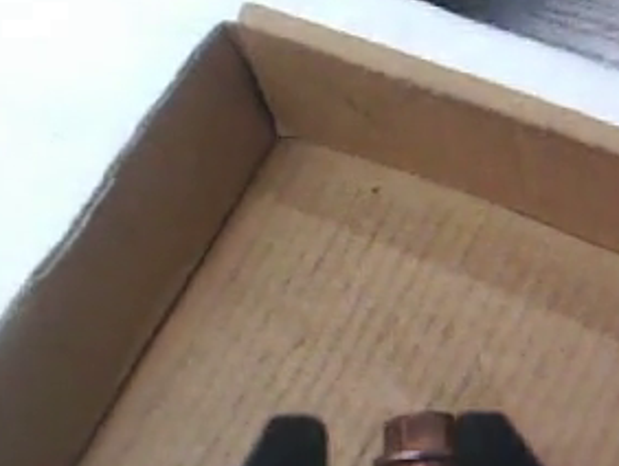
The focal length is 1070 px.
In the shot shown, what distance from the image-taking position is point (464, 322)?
0.746 ft

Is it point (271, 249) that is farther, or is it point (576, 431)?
point (271, 249)

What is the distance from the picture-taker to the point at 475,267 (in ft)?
0.758

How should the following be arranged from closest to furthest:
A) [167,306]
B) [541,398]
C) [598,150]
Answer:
[598,150]
[541,398]
[167,306]

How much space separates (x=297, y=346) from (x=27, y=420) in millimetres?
57

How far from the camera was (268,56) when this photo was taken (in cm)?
22.8

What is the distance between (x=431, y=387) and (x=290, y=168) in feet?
0.205

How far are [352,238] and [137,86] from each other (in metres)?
0.073

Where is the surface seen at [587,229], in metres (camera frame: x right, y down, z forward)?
(0.058, -0.001, 0.220)

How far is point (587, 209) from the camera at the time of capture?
0.213m

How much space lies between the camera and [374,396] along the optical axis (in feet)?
0.745

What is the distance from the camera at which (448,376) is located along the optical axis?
22.4 centimetres

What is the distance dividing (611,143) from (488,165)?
0.034 metres

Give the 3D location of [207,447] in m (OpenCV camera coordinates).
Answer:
(-0.022, 0.046, 0.233)

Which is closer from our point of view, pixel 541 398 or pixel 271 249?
pixel 541 398

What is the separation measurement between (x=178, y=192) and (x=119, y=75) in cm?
5.6

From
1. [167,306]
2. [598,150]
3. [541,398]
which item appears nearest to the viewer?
[598,150]

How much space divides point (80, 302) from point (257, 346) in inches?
1.56

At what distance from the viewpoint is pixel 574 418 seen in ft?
0.703

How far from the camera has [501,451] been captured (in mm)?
106

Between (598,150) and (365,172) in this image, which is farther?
(365,172)

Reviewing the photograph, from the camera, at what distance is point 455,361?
0.225 m

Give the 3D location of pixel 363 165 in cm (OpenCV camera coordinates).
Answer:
(1.2, -1.5, 24.7)
